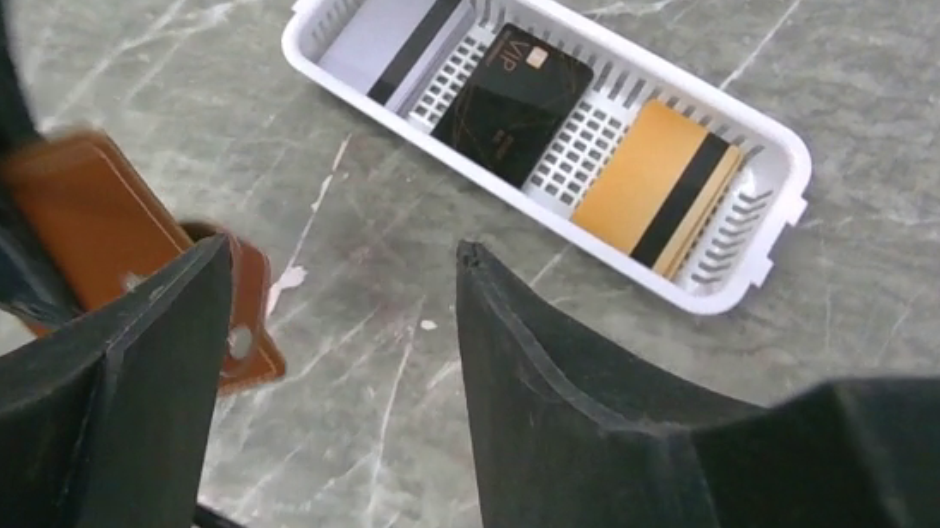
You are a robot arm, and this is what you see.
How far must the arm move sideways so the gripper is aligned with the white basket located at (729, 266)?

18.5 centimeters to the right

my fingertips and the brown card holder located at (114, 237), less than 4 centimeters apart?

No

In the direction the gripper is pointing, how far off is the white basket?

11.6 centimeters

